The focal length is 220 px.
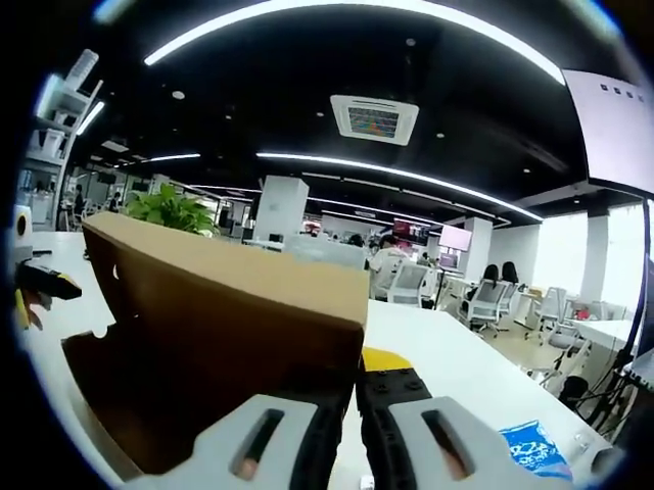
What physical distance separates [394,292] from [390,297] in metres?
0.077

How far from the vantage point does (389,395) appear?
65mm

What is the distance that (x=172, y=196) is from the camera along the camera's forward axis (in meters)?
0.513

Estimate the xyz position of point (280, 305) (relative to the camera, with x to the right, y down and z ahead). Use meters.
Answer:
(-0.025, 0.022, 0.079)

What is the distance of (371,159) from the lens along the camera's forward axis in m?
3.701

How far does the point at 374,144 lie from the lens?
3140 mm

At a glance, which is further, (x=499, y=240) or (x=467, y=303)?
(x=499, y=240)

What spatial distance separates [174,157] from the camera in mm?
3652

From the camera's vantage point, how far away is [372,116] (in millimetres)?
2138

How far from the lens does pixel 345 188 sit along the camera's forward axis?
4608 millimetres

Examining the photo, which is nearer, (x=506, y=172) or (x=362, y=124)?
(x=362, y=124)

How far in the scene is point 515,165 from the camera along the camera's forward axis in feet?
8.166

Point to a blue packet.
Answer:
(532, 448)

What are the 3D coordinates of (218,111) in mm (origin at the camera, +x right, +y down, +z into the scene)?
(-1935, -2100, 2378)

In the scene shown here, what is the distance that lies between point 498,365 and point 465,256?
16.544 feet

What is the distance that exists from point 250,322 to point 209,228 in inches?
27.63

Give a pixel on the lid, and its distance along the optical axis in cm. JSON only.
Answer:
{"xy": [226, 306], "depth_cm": 8.0}

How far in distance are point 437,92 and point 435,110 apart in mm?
327
